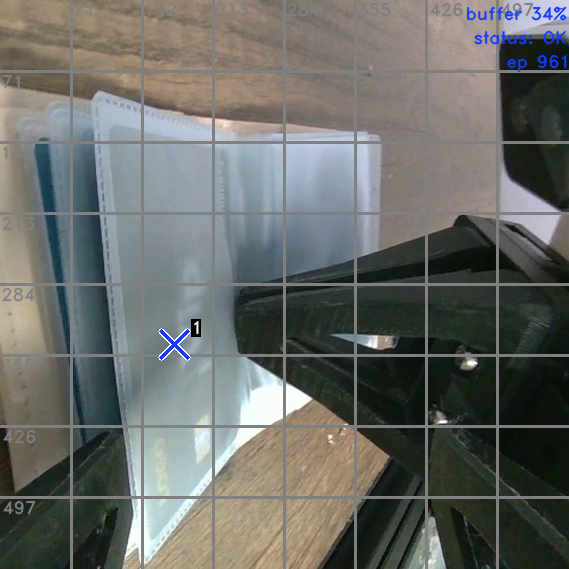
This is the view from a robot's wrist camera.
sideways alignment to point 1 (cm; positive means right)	-2.5
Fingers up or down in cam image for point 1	up
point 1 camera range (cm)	11.0
